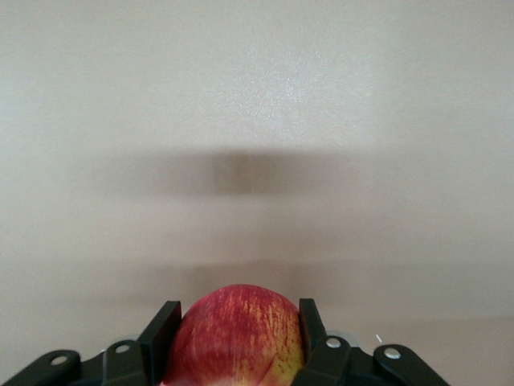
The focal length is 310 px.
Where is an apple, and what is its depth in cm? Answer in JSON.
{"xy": [238, 337], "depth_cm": 11.8}
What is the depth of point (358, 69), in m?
0.188
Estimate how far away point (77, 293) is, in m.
0.219
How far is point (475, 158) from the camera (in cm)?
20.0
